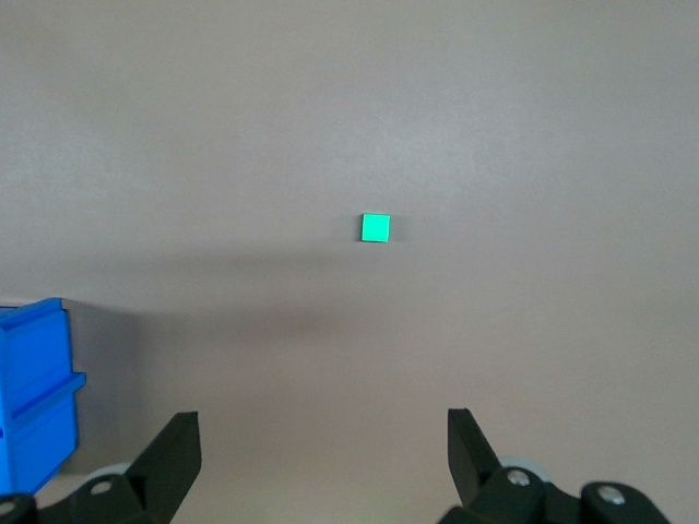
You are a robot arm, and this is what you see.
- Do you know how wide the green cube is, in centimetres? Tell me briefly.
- roughly 4 cm
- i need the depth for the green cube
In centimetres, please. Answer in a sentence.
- The depth is 57 cm.
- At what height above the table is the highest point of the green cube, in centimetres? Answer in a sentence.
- Its top is 3 cm up.
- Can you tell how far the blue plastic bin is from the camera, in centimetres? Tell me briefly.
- 56 cm from the camera.
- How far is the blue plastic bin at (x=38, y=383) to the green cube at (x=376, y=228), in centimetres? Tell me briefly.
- Just about 49 cm.
